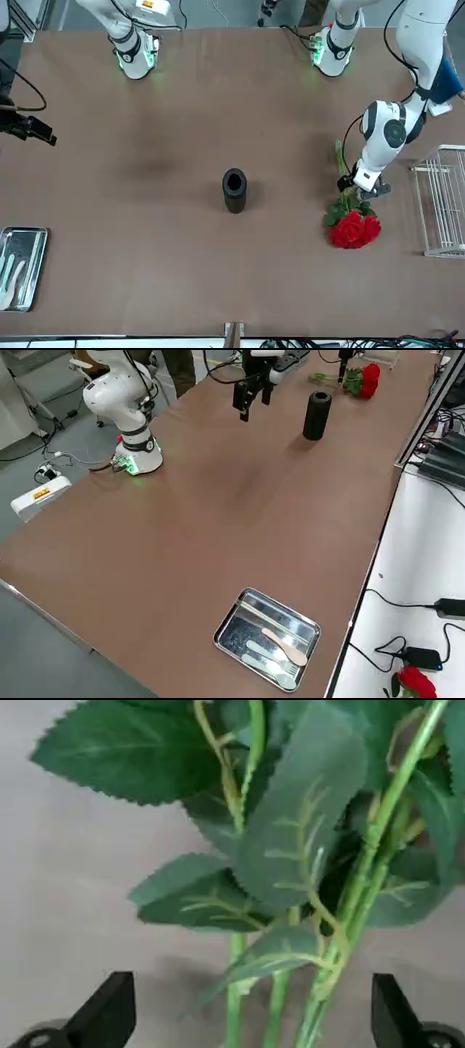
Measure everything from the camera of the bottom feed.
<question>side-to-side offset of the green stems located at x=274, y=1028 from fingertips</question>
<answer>right by 0.7 cm</answer>
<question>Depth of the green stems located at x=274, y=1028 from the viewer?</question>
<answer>about 17.2 cm</answer>
